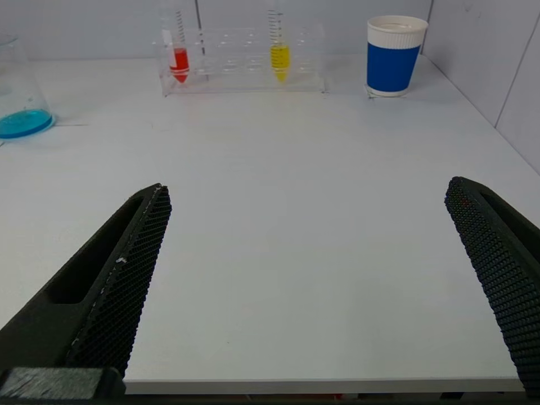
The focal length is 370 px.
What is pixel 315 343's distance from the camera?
0.227m

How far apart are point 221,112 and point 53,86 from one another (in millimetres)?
301

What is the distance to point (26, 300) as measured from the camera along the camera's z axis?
262 mm

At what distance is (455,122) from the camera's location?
1.468 feet

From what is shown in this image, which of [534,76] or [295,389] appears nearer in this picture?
[295,389]

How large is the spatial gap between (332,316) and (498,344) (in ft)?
0.338

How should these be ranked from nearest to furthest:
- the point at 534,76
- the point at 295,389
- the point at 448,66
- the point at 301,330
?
the point at 295,389 → the point at 301,330 → the point at 534,76 → the point at 448,66

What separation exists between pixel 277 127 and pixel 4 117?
32.4cm

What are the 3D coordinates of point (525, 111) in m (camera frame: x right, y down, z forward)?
(0.269, -0.096, 0.377)

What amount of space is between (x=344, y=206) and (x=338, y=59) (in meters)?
0.402

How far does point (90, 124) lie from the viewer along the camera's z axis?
0.478 metres

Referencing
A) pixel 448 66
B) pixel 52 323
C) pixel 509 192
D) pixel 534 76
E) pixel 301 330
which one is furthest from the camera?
pixel 448 66

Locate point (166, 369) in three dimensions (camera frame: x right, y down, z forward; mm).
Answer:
(-62, 100, 219)

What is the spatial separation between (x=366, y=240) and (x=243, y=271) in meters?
0.103

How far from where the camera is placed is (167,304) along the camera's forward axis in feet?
0.837

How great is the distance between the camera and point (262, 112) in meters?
0.485

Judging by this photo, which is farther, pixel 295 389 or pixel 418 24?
pixel 418 24

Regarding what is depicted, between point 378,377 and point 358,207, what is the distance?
0.156 meters

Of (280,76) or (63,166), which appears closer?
(63,166)

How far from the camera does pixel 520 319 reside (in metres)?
0.082

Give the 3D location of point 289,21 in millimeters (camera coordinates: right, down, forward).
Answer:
(34, -314, 637)

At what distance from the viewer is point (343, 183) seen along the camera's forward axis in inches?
14.08

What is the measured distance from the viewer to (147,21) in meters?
0.645
